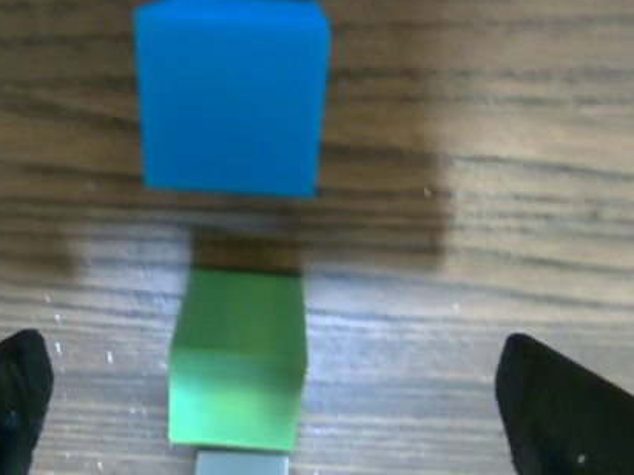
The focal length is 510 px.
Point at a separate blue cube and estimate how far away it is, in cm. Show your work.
Position in the image: (233, 50)
Edge pixels: (140, 88), (323, 99)
Span in pixels = √((323 − 140)² + (99 − 88)²) = 183 px
Physical span ≈ 2.6 cm
Distance = focal length × physical span / span in pixels = 510 × 2.6 / 183 = 7.2 cm
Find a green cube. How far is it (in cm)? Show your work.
Position in the image: (239, 336)
Edge pixels: (172, 355), (306, 365)
Span in pixels = √((306 − 172)² + (365 − 355)²) = 134 px
Physical span ≈ 2.5 cm
Distance = focal length × physical span / span in pixels = 510 × 2.5 / 134 = 9.5 cm
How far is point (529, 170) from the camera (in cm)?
10.3
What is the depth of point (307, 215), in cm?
10.9
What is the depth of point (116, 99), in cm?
9.8
